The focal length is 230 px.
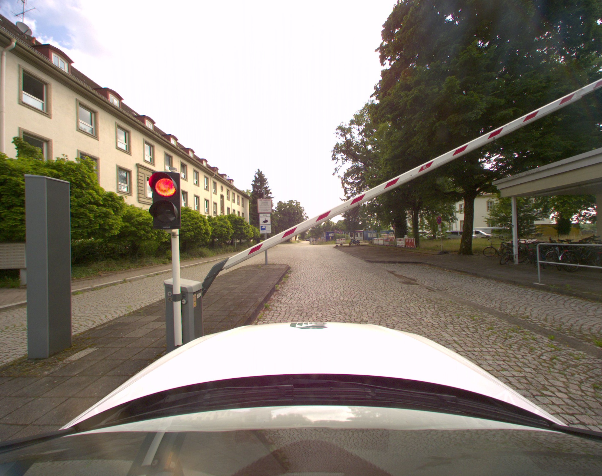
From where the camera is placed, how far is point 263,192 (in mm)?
52792

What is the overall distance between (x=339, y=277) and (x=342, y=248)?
78.2 feet

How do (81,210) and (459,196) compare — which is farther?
(459,196)

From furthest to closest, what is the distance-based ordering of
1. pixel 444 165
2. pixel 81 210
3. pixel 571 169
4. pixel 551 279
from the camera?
1. pixel 81 210
2. pixel 571 169
3. pixel 551 279
4. pixel 444 165

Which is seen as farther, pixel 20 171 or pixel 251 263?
pixel 251 263

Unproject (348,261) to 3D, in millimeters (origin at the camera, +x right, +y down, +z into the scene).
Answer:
(3093, 1725, 15996)

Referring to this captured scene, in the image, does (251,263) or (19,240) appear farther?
(251,263)

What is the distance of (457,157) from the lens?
2.98 meters

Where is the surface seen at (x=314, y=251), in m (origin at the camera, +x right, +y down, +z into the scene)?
(1.10, 1.76, 27.44)

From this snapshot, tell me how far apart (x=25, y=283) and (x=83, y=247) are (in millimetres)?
6282

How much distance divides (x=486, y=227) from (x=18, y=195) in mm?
53737

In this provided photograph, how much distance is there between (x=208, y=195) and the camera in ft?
113

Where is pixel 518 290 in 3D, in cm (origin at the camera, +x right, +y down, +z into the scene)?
(587, 146, 620)

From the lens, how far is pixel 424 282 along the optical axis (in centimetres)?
815

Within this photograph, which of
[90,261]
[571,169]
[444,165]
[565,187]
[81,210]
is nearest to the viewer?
[444,165]

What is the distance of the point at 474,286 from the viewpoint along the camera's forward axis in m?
6.98

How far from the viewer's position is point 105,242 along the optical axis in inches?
525

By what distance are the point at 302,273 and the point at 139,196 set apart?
18718 mm

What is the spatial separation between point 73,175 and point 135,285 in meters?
5.12

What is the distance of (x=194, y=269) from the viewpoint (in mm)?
13143

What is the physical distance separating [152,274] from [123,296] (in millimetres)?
5880

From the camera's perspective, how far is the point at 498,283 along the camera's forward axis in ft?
23.4

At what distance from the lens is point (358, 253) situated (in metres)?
22.6
